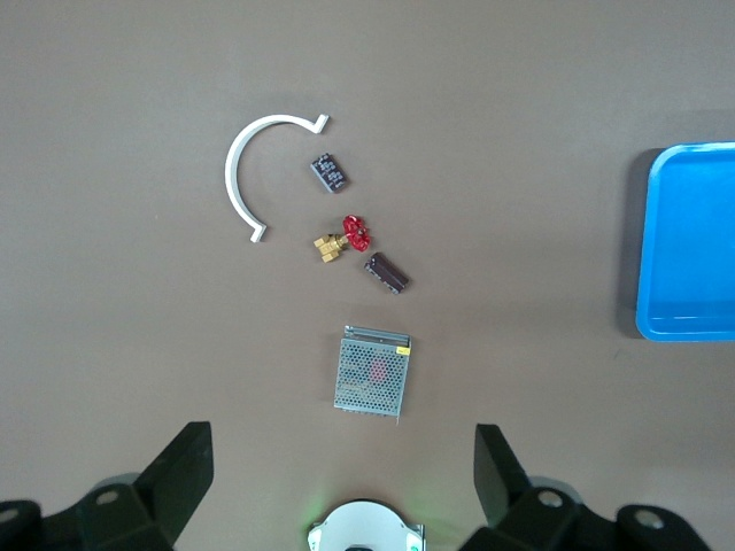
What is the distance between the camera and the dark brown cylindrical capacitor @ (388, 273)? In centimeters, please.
Approx. 62.7 centimeters.
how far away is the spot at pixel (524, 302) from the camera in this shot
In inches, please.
Approx. 25.3 inches.
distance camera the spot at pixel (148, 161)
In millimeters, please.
Approx. 632 millimeters.
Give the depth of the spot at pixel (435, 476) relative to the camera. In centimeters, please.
Approx. 71.5 centimeters.
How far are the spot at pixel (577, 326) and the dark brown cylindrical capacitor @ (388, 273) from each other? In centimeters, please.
Approx. 28.6 centimeters.
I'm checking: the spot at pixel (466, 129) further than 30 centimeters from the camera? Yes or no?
Yes.
